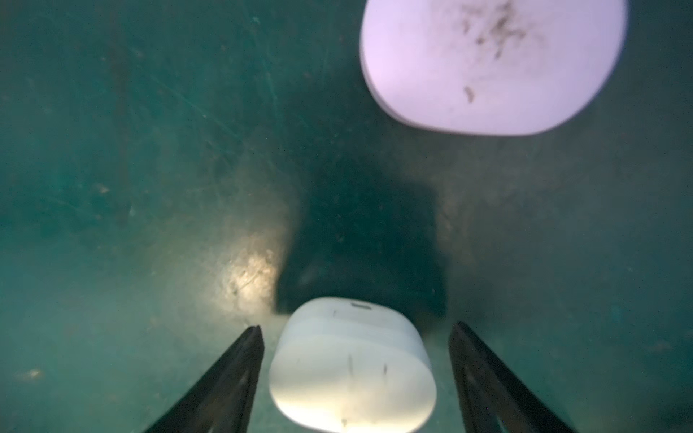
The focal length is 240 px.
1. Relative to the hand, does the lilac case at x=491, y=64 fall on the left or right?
right
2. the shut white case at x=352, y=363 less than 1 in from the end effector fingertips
yes
